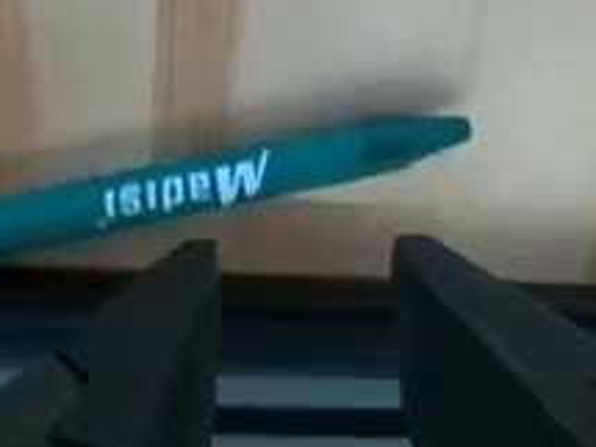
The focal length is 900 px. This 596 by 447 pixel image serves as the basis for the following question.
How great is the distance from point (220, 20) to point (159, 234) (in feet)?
0.120

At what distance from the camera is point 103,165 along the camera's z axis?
0.420 feet

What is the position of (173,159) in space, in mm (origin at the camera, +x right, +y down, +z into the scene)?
(-17, -9, 122)

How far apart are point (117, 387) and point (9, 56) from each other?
0.062 m

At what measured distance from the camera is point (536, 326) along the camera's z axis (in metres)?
0.083

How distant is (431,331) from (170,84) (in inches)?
2.00

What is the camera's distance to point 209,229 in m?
0.138

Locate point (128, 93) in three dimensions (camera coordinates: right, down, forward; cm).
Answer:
(-2.3, -1.8, 12.1)

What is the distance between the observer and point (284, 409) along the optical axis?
0.144 metres

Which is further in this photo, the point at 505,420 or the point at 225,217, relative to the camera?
the point at 225,217

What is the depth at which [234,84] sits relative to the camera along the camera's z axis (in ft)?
0.400

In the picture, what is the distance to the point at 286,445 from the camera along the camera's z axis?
15.0cm

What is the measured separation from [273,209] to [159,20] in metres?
0.036

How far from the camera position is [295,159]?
121 mm

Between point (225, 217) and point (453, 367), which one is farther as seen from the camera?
point (225, 217)

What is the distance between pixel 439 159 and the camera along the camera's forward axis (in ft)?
0.440

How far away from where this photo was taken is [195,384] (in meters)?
0.084

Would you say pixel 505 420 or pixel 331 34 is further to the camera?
pixel 331 34

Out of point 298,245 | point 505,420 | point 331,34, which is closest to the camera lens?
point 505,420

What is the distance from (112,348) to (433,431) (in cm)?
3.6

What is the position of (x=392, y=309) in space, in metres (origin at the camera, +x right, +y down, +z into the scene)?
(0.014, 0.013, 0.145)

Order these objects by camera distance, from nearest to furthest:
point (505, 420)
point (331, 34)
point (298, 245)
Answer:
1. point (505, 420)
2. point (331, 34)
3. point (298, 245)

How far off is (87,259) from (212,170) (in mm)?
31
